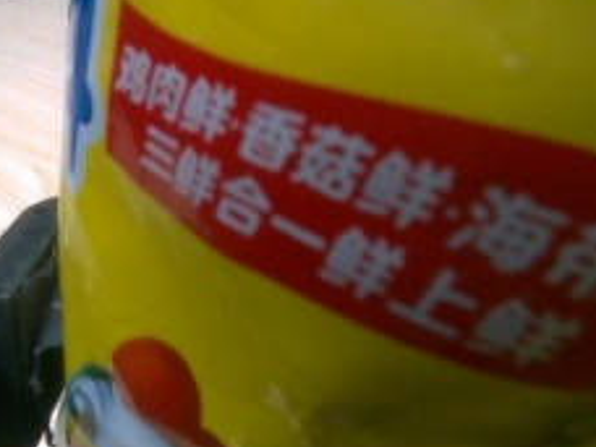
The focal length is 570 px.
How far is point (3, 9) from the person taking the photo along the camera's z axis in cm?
58.8

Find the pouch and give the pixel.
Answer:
[440,194]

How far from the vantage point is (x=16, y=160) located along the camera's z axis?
11.23 inches

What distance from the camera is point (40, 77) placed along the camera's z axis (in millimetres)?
401

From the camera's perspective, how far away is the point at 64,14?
22.66 inches

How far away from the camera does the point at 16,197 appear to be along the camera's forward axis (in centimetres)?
25.2
